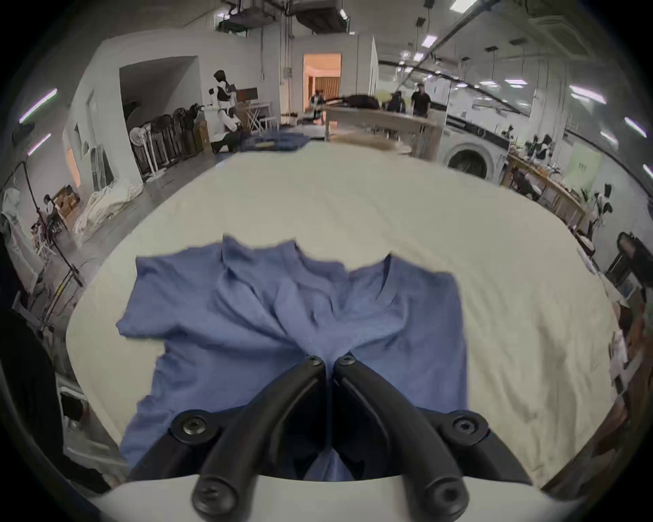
the point at (x=444, y=244) distance to camera:
31.8 centimeters
the point at (x=184, y=195) distance to camera:
42.9 centimeters
the point at (x=496, y=230) distance to camera:
37.4 centimeters
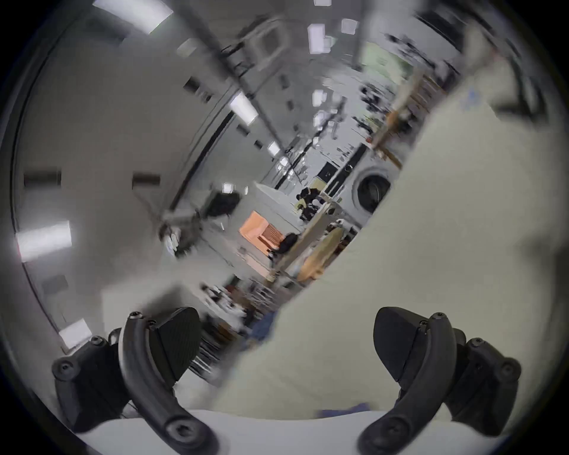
the point at (x=260, y=195) distance to camera:
648.5 centimeters
the point at (x=269, y=206) distance to camera:
648.1 centimeters
the point at (x=395, y=297) distance to camera:
32.5 centimeters
